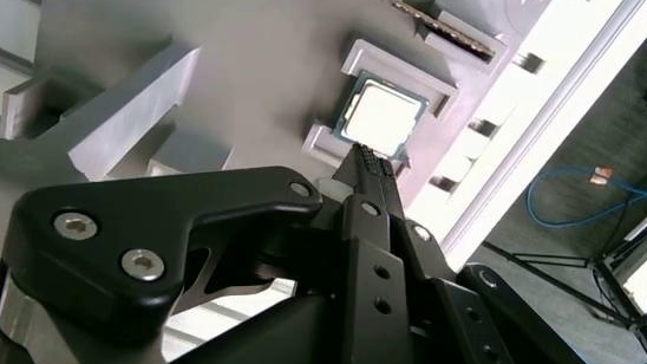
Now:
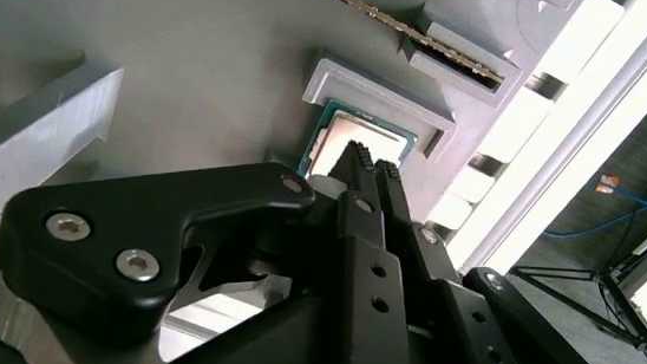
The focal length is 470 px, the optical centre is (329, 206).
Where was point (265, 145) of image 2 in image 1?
[308, 109]
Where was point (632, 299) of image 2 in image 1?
[625, 285]
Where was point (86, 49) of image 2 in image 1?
[173, 31]
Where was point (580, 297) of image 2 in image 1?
[575, 284]
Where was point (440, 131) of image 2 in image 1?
[447, 96]
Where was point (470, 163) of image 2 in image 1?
[470, 125]
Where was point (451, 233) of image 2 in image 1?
[455, 185]
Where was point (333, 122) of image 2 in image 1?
[364, 89]
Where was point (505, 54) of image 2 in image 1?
[497, 37]
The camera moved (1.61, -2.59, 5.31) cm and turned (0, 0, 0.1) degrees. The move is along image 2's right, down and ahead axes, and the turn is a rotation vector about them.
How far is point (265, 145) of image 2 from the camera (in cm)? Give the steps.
Same point in image 1: (308, 109)
Lens distortion: small
Without the rotation = (308, 109) rotated by (0, 0, -0.1) degrees = (308, 109)
Parallax in x = 308 - 265 = 43 px
Pixels from centre = 308 - 329 = -21 px
Depth = (focal length * move right - pixels from centre * move ahead) / parallax = (470 * 1.61 - (-21) * 5.31) / 43 = (756.7 - (-111.51)) / 43 = 868.21 / 43 = 20.2 cm
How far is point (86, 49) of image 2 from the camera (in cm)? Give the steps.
Same point in image 1: (173, 31)
Lens distortion: small
Without the rotation = (173, 31) rotated by (0, 0, -0.1) degrees = (173, 31)
Parallax in x = 173 - 86 = 87 px
Pixels from centre = 173 - 329 = -156 px
Depth = (focal length * move right - pixels from centre * move ahead) / parallax = (470 * 1.61 - (-156) * 5.31) / 87 = (756.7 - (-828.36)) / 87 = 1585.06 / 87 = 18.2 cm
